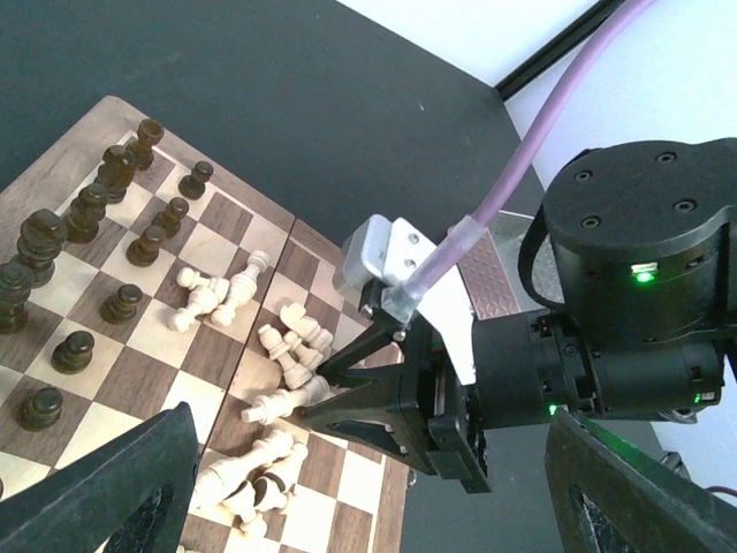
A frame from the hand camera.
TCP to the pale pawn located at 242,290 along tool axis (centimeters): 16.5
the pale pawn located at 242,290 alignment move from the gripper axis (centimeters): 7.9 left, 5.0 down
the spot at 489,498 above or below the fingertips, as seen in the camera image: below
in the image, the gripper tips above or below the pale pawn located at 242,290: below
